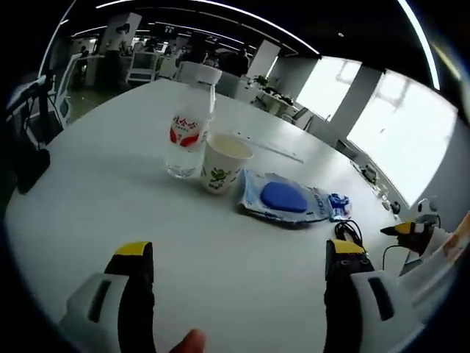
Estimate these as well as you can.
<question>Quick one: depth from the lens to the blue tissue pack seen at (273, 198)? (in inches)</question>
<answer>Looks like 11.4 in.</answer>
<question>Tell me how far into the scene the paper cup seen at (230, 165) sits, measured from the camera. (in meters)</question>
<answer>Its depth is about 0.218 m.</answer>
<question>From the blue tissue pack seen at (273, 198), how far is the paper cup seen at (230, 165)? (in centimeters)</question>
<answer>Approximately 12.1 cm.</answer>
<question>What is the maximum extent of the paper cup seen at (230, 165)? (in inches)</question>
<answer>around 3.7 in</answer>
